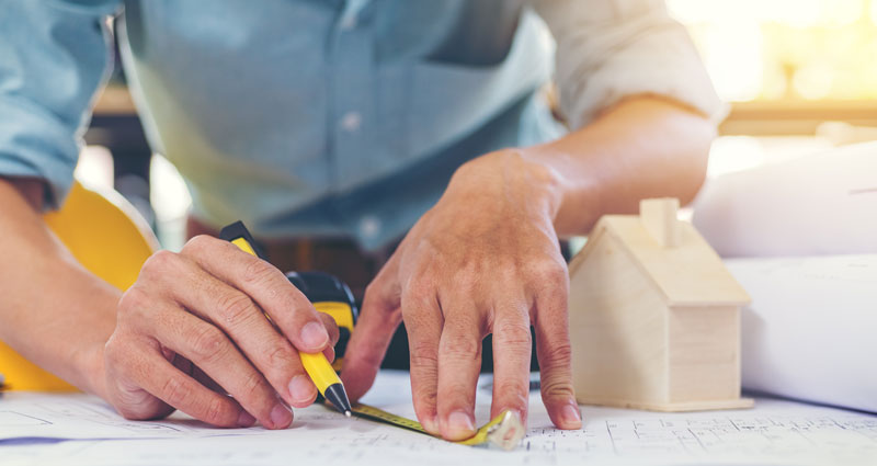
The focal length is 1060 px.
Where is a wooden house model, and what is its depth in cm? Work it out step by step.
Pixel: (655, 315)
Endpoints: (626, 216), (681, 409)
Apparent size = √((681 - 626)² + (409 - 216)²) = 201 px
Physical size ≈ 11.5 cm
Distance = focal length · physical size / apparent size = 1060 · 11.5 / 201 = 60.6 cm
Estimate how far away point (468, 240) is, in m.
0.578
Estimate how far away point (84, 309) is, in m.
0.648
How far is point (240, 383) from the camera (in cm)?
54.9
